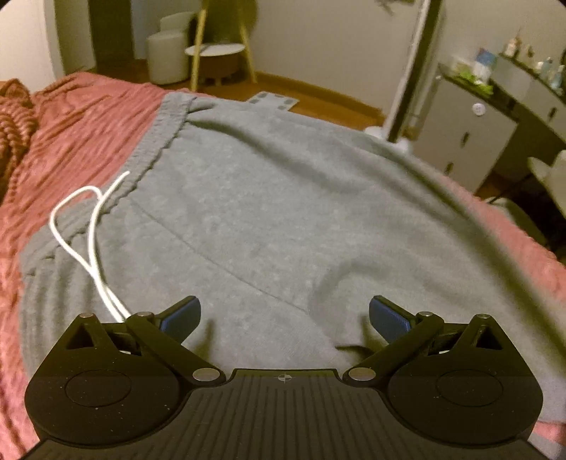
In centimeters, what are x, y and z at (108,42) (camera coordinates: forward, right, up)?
(179.8, -190.4, 206.7)

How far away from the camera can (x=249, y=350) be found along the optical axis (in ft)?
0.478

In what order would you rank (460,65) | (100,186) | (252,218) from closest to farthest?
(252,218) → (100,186) → (460,65)

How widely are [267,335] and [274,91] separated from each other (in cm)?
185.9

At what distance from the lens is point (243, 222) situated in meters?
0.208

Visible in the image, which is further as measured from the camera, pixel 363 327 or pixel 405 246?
pixel 405 246

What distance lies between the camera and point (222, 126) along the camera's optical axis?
10.58 inches

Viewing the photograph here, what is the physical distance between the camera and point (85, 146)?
0.956 ft

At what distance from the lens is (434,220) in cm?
23.6

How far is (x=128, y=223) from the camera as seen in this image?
0.200 meters

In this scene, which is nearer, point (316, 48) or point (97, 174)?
point (97, 174)

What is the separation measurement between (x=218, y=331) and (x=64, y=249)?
0.161 meters

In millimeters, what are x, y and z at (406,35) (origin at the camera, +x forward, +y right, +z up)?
(1042, 674, 1102)

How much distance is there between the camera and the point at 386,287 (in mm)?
190

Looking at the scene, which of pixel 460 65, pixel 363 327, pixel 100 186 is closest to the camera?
pixel 363 327

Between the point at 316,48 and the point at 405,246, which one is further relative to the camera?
the point at 316,48

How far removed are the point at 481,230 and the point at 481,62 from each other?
135.5 cm

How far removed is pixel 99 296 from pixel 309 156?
230mm

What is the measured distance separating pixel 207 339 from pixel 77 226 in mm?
166

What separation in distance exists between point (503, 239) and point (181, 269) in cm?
36.1

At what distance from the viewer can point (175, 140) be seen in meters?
0.265

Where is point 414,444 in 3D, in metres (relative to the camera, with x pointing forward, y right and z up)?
(0.035, 0.026, -0.041)

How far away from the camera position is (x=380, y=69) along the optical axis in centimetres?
127.2
